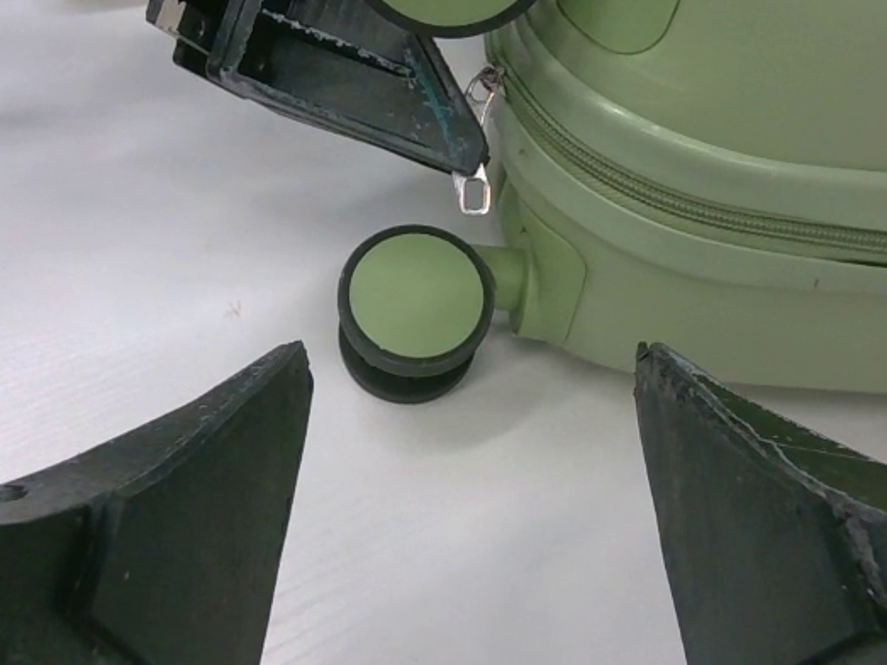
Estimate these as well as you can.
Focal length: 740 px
Drawing a vertical line through the zip at (848, 245), how many of the green-faced wheel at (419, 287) and the zip at (848, 245) lie strictly to its left in the picture: none or one?
Answer:
one
Suppose the zip at (848, 245) stays put and the green-faced wheel is blown toward it. Would the green-faced wheel drift to the right in the photo?
Answer:
yes
